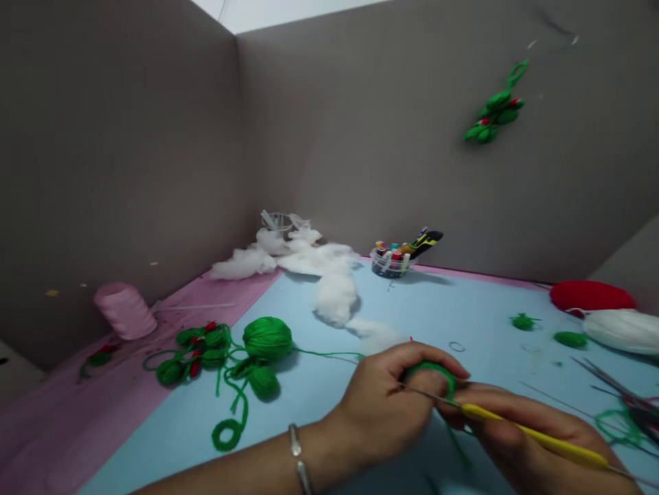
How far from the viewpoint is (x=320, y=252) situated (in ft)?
1.698

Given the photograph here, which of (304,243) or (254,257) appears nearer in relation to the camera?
(254,257)

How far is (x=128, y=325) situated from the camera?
25.9 centimetres

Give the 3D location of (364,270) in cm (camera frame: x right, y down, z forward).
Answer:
(8.2, 7.5, 55.2)

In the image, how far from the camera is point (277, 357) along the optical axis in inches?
10.55

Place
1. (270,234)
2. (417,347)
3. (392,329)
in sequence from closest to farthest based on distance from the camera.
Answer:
(417,347) → (392,329) → (270,234)

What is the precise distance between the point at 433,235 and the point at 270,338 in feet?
1.302

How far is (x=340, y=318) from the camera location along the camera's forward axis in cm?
35.8

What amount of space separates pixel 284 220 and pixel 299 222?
0.072 meters

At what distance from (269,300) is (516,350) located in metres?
0.391

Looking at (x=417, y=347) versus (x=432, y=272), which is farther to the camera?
(x=432, y=272)

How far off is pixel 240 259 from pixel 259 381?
282 mm

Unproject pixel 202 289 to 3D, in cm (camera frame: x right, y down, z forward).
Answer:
(-26.1, 11.6, 40.5)

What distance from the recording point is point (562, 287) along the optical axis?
1.678 feet

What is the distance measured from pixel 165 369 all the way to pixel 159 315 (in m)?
0.149

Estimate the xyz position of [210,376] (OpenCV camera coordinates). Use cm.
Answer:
(-14.9, 21.5, 24.8)

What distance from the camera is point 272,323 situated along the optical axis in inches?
11.10

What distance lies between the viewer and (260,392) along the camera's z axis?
0.755ft

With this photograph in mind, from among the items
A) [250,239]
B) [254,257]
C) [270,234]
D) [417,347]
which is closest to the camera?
[417,347]

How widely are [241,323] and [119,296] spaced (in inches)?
7.11

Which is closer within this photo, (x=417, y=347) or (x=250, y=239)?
(x=417, y=347)

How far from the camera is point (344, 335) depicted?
34.3 centimetres

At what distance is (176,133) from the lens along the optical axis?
47.2 cm
